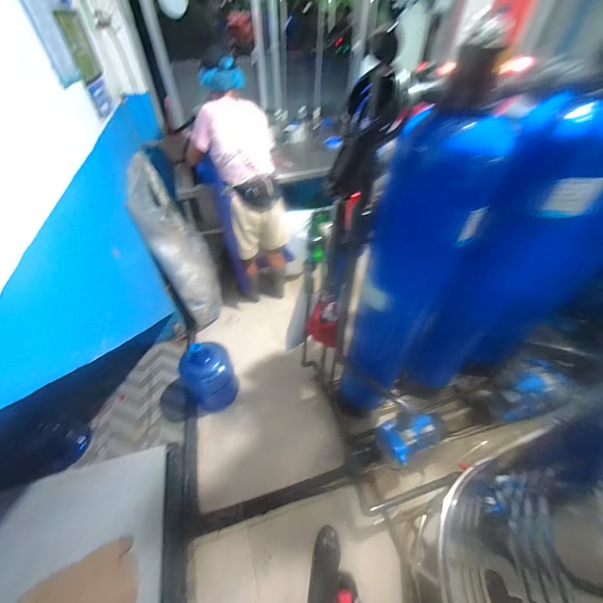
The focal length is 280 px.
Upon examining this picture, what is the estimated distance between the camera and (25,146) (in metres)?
0.724

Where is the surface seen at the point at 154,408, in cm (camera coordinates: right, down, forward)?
(-84.1, 61.2, 159.6)

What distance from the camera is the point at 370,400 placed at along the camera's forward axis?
1.449 metres

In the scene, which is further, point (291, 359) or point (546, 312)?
point (291, 359)

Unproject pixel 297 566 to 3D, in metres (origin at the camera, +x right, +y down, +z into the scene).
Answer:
(-0.016, 1.115, 1.179)

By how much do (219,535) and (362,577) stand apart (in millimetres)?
615

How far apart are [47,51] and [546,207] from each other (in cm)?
153.1

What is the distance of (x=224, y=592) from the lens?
1101mm

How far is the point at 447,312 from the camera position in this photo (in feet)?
4.837

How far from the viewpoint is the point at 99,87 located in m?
1.190

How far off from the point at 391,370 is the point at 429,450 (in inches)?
21.64

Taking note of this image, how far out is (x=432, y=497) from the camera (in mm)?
1179

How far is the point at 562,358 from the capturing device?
4.150 feet

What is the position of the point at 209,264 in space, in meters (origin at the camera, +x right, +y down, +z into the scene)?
(-0.595, -0.238, 1.813)

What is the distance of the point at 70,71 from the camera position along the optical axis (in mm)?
960

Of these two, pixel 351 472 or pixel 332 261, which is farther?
pixel 351 472

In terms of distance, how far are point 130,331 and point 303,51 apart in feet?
6.188

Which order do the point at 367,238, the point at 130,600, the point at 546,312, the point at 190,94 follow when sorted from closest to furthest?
the point at 367,238 < the point at 130,600 < the point at 546,312 < the point at 190,94

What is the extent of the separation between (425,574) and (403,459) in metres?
0.407

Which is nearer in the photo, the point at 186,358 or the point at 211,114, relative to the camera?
the point at 211,114

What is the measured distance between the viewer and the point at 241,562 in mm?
1167

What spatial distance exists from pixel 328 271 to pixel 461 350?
934 millimetres

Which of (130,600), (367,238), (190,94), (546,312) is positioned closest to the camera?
(367,238)
